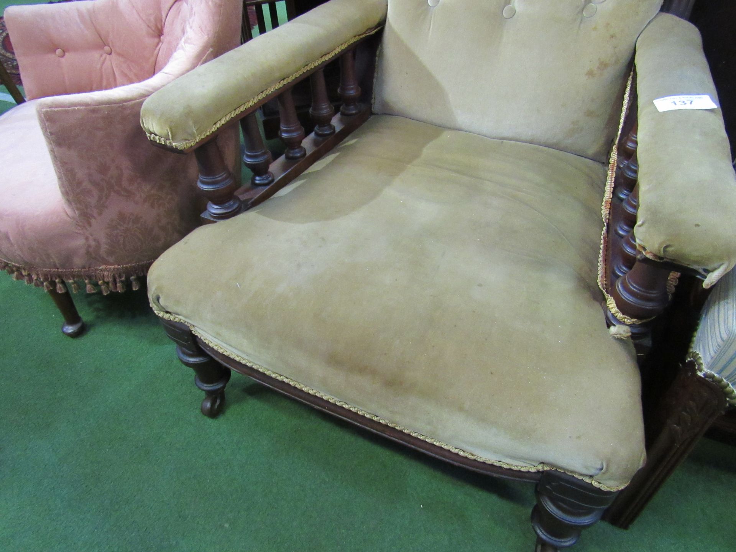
Q1. What's the camera's distance to the wooden chair leg with caster near <68, 312>?
A1. 1126 millimetres

Q2. Any idea how far the upholstered seat cushion near <428, 296> is from the gold rope cord trim near <381, 419>?
A2. 157 millimetres

Q3. From the camera's point of view, is the upholstered seat cushion near <428, 296> more than 1300 millimetres away?
A3. No

Q4. From the camera, how far is the gold rope cord trim near <381, 419>?
A4. 734 millimetres

Q5. What distance is there between the wooden chair leg with caster near <68, 312> and the turned wooden chair leg near <201, 367>?
A5. 377 millimetres

Q6. Could you estimate how far the turned wooden chair leg near <201, 367> is from the camera?
A6. 910 millimetres

